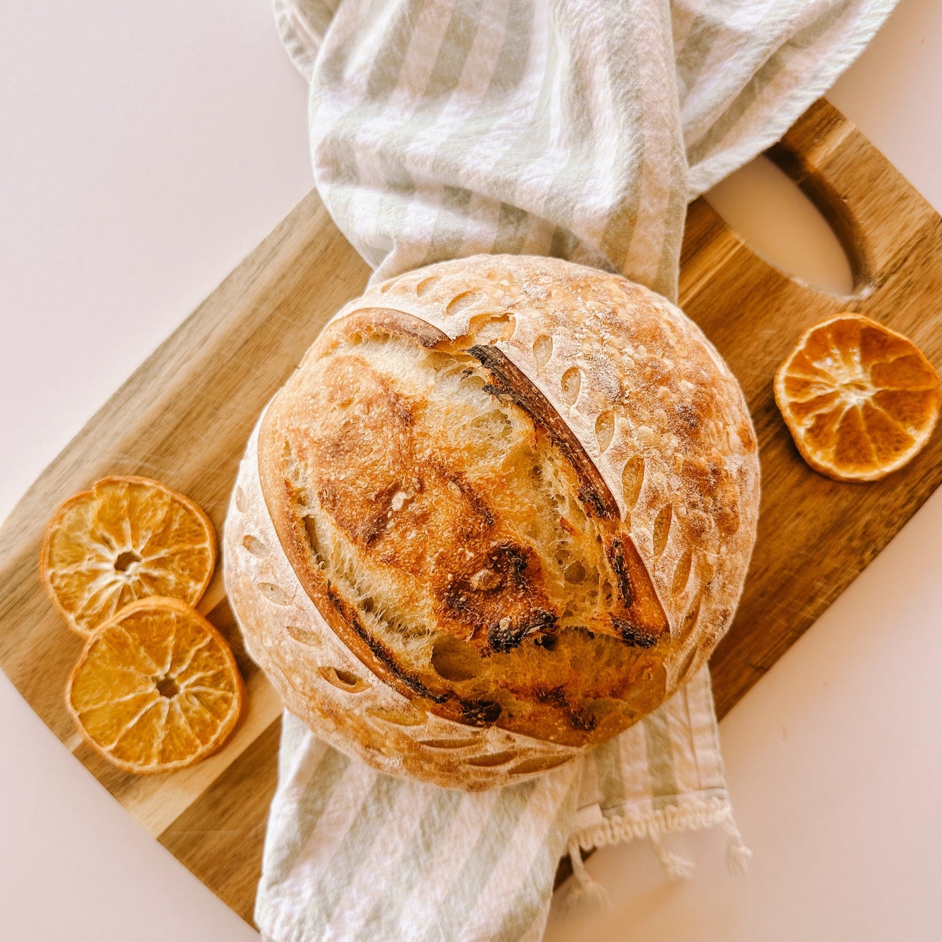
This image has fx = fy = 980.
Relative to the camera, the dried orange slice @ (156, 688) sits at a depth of 0.42 meters.
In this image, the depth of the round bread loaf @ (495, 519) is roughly 0.32 meters.
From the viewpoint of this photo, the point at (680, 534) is 0.33 meters away.
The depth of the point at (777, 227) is 0.44 meters.
